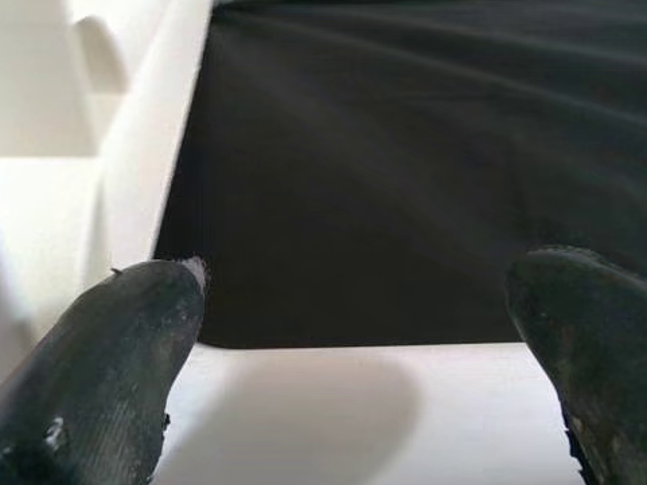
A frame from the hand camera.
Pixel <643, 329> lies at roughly 7.1 cm from the camera.
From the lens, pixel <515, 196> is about 29.5 cm away.
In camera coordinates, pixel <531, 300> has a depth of 9.3 cm.
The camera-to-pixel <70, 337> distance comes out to 6.7 cm.
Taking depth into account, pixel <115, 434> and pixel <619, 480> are 6.3 cm apart.
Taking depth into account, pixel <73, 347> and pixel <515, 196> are 26.8 cm apart.
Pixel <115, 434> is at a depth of 6.5 cm.
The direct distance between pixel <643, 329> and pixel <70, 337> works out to 7.2 cm.
